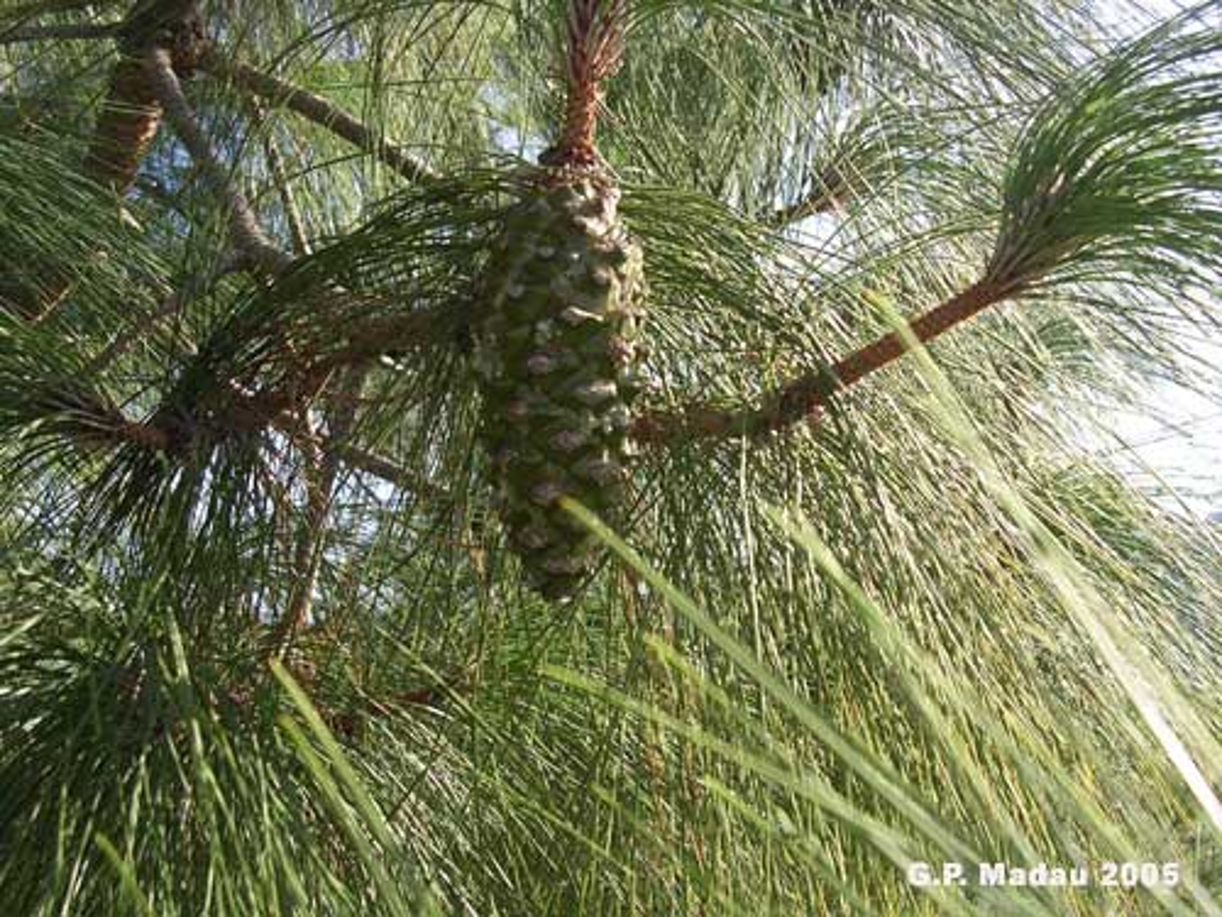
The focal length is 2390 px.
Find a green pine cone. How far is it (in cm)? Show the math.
Location: (558, 370)
Edge pixels: (548, 595), (568, 174)
Apparent size = √((568 - 548)² + (595 - 174)²) = 421 px
True size ≈ 19.5 cm
Depth = focal length × true size / apparent size = 2390 × 19.5 / 421 = 110.7 cm
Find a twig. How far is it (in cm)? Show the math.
Location: (815, 385)
Edge pixels: (643, 443), (1020, 287)
Apparent size = √((1020 - 643)² + (443 - 287)²) = 408 px
True size ≈ 19.0 cm
Depth = focal length × true size / apparent size = 2390 × 19.0 / 408 = 111.3 cm
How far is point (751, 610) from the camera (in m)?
1.105
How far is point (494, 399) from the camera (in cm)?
111.1
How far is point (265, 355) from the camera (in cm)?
124.0
